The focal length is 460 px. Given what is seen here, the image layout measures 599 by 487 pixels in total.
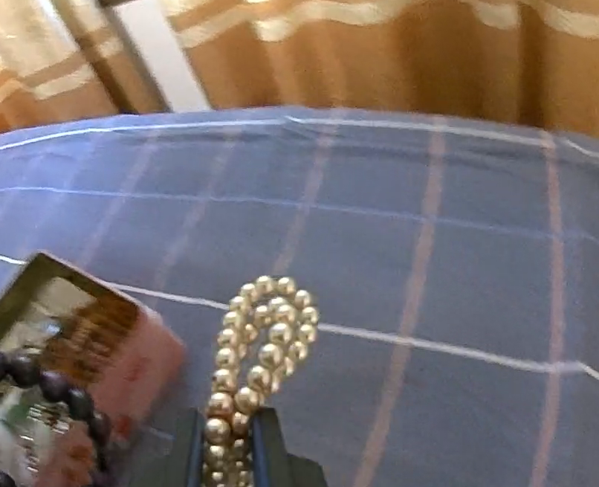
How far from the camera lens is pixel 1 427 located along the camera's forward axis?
253mm

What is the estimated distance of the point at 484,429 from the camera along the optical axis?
20.5 centimetres

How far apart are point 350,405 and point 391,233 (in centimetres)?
11.8

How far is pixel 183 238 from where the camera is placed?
34.2cm

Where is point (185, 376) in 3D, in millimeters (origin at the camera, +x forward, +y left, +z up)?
(266, 70, -82)

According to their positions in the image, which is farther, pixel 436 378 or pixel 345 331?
pixel 345 331

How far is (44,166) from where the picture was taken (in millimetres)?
475

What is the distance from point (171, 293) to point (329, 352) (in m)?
0.124

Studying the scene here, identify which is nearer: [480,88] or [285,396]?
[285,396]

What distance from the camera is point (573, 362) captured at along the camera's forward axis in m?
0.213

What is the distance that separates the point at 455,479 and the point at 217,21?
729mm

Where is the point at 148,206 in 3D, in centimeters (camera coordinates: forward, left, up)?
(37.6, 12.8, 3.4)

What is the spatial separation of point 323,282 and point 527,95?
54.9 centimetres

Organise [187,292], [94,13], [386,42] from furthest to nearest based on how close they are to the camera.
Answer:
[94,13]
[386,42]
[187,292]

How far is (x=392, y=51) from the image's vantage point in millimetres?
635

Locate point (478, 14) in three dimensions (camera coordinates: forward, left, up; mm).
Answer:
(550, -262, 326)

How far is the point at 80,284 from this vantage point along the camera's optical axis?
0.326m

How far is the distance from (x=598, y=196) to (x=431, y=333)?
0.552 ft

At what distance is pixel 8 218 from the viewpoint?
0.433 meters

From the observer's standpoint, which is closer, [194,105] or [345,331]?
[345,331]

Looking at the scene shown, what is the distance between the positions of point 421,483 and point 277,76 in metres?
0.629

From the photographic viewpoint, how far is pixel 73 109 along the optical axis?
0.822 metres

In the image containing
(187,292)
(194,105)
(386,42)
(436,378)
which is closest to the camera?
(436,378)
